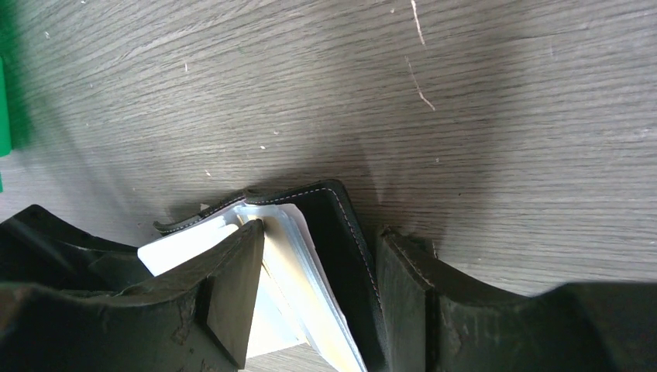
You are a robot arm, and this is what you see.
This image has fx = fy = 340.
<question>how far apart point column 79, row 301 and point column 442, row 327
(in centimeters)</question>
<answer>Looks like 6.0 centimetres.</answer>
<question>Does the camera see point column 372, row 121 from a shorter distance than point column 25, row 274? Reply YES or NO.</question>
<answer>YES</answer>
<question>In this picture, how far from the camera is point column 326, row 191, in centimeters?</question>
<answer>Around 13.5 centimetres.</answer>
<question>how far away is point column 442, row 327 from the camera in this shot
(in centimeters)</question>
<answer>It's roughly 6.5 centimetres from the lens.</answer>
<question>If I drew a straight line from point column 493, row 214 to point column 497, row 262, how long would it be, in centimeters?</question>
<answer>Just about 2.2 centimetres.</answer>
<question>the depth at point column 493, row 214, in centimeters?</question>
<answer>Roughly 12.3 centimetres.</answer>
